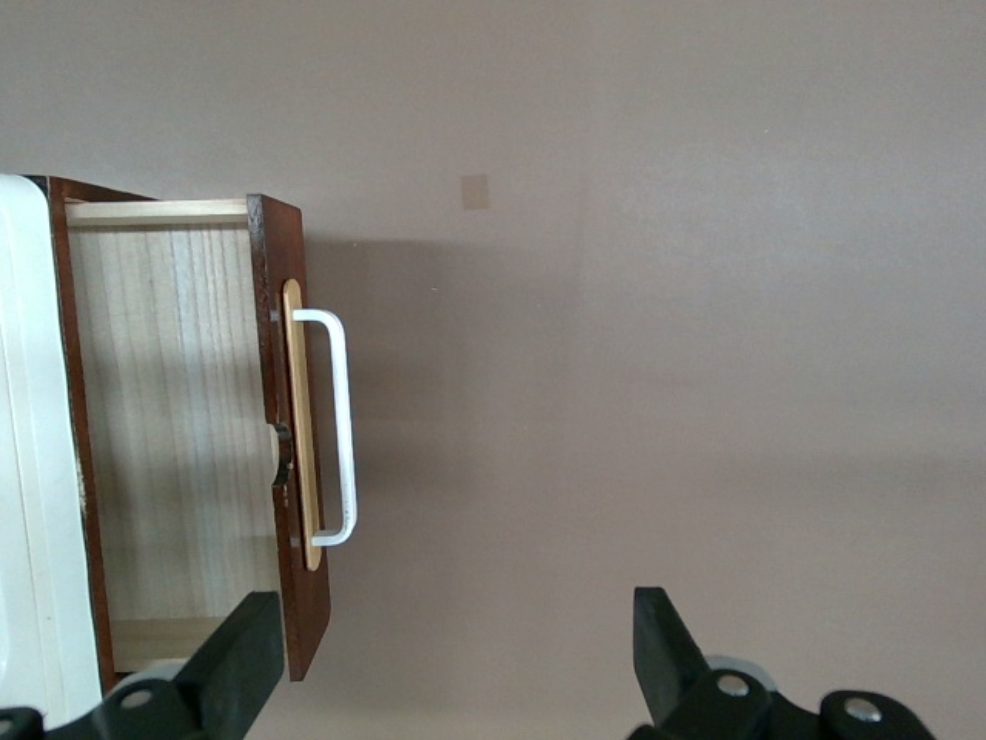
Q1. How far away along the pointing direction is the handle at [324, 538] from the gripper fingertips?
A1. About 25.0 centimetres, forward only.

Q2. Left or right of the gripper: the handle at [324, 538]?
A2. Left, that's it.

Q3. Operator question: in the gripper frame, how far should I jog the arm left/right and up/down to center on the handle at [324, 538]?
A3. The gripper should go 11.0 centimetres to the left and 10.5 centimetres down.

